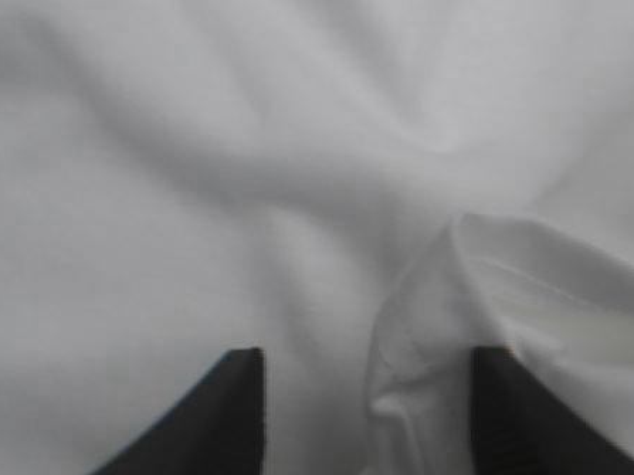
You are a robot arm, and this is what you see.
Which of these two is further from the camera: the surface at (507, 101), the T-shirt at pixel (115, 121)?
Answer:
The T-shirt at pixel (115, 121) is further away.
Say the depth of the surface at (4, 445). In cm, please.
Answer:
I'd say 20 centimeters.
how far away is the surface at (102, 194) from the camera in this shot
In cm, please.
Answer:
Around 20 centimeters.
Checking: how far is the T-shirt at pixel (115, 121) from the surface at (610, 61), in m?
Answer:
0.13 meters
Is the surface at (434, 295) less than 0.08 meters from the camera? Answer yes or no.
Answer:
no
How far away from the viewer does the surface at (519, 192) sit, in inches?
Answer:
About 6 inches from the camera.
